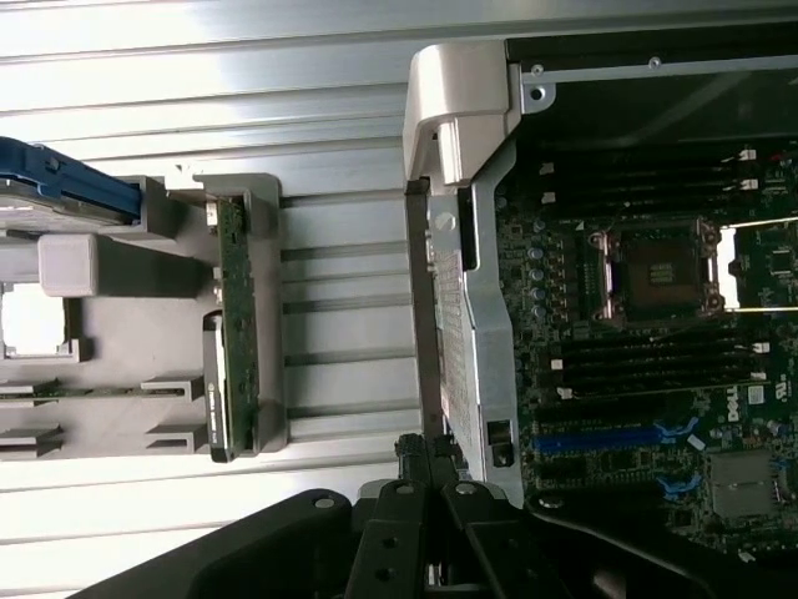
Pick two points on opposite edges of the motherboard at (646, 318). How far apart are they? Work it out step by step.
Physical span ≈ 26.3 cm
Endpoints: (646, 147), (646, 508)
Span in pixels = 508 - 147 = 361 px
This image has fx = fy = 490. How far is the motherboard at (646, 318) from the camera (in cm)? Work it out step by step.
Depth = focal length × physical span / span in pixels = 490 × 26.3 / 361 = 35.7 cm
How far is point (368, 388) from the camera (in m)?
0.371
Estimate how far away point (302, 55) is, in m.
0.368
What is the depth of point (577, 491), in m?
0.359
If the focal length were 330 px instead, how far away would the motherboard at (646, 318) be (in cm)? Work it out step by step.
Depth = focal length × physical span / span in pixels = 330 × 26.3 / 361 = 24.0 cm
